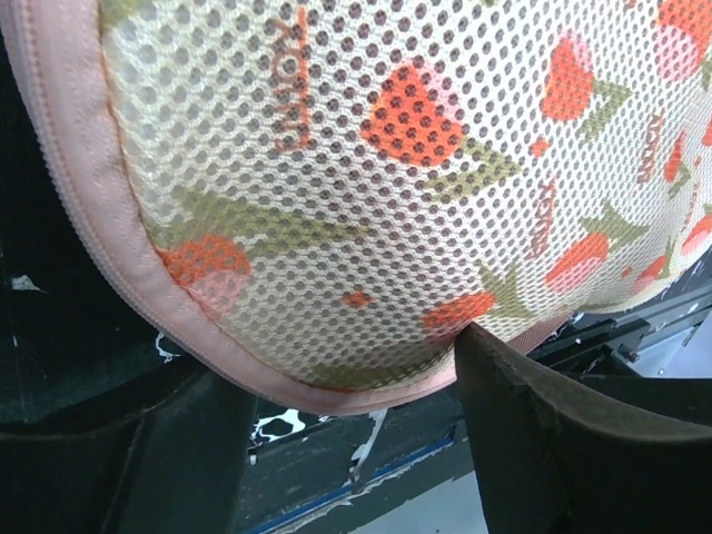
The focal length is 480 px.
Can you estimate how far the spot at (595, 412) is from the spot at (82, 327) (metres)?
0.128 m.
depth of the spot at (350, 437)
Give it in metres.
0.253 m.
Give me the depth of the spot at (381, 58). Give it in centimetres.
8.6 cm.
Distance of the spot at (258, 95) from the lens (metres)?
0.083 m.
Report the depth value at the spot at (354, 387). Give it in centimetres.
13.3 cm.
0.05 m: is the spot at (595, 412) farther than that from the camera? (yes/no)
Yes.
